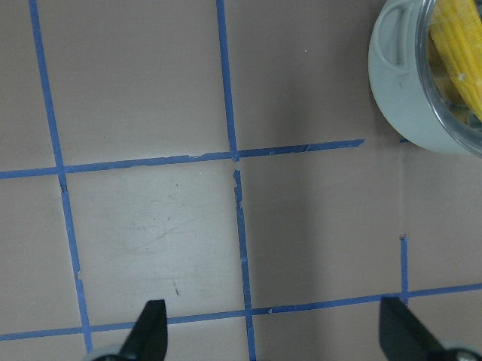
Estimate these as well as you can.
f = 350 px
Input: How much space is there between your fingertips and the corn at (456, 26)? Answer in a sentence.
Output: The corn at (456, 26) sits 39.0 centimetres from the gripper's fingertips.
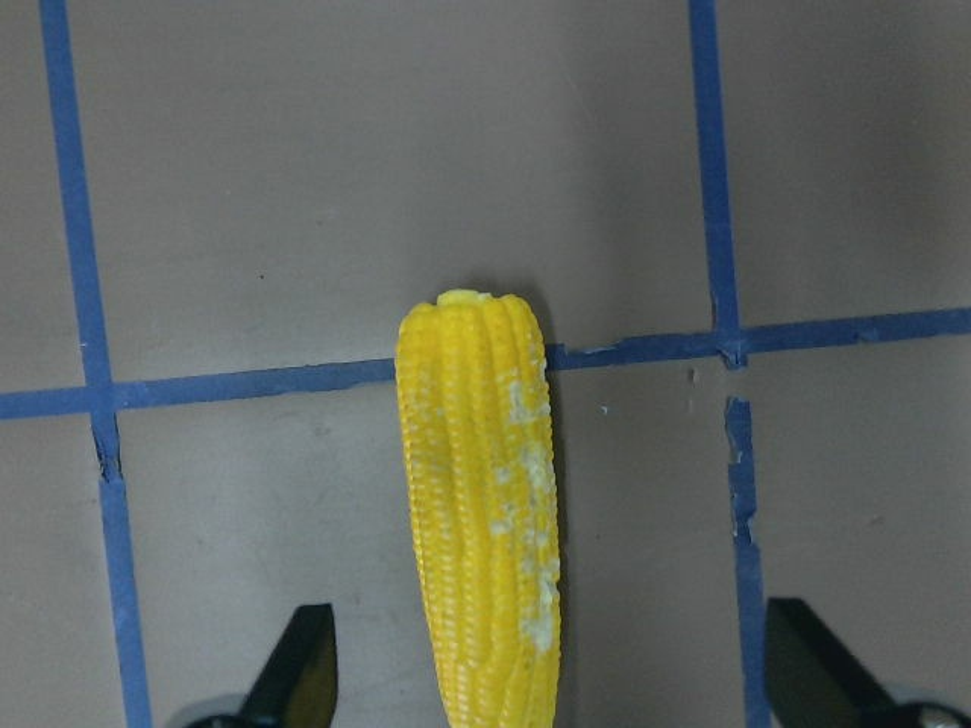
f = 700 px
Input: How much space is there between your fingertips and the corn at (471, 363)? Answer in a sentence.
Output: The corn at (471, 363) sits 8.6 centimetres from the gripper's fingertips.
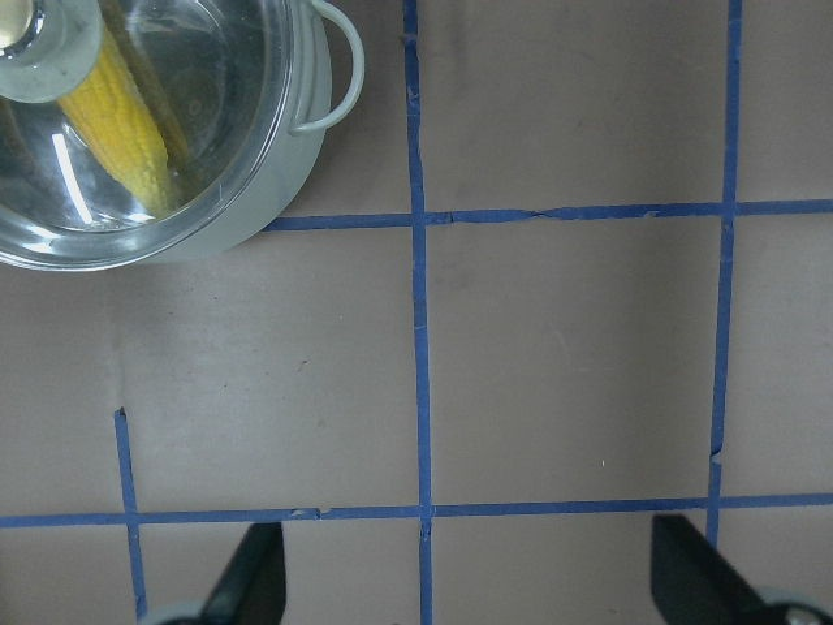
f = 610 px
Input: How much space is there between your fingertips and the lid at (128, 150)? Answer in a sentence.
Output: The lid at (128, 150) sits 32.7 centimetres from the gripper's fingertips.
